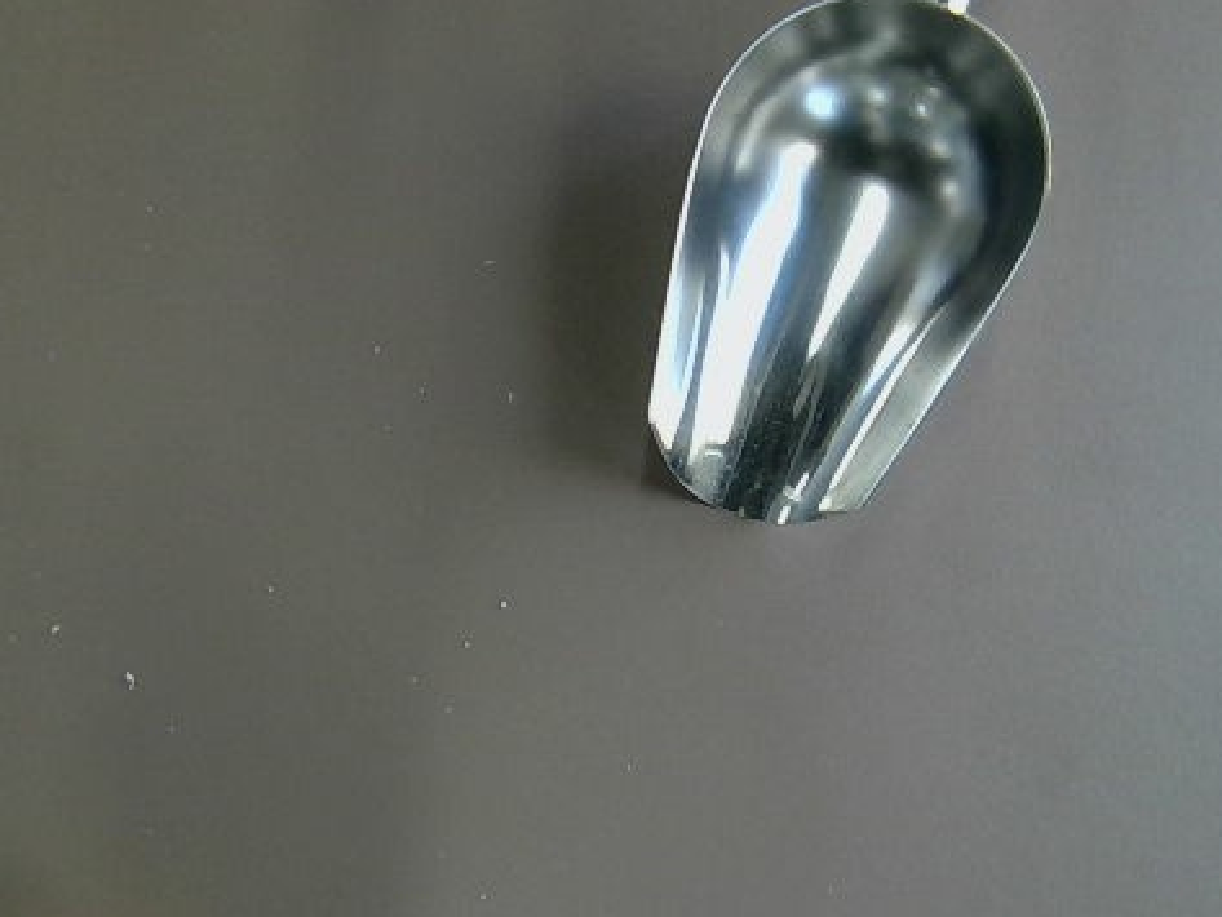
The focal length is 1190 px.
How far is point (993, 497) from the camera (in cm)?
36.5
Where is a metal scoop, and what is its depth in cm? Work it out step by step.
Position in the image: (866, 192)
Opposite edges: (688, 184), (1012, 271)
Apparent size = sqrt((1012 - 688)^2 + (271 - 184)^2) = 335 px
Physical size: about 9.5 cm
Depth = focal length * physical size / apparent size = 1190 * 9.5 / 335 = 33.7 cm
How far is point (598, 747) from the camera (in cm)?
35.8
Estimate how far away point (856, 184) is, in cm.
35.5
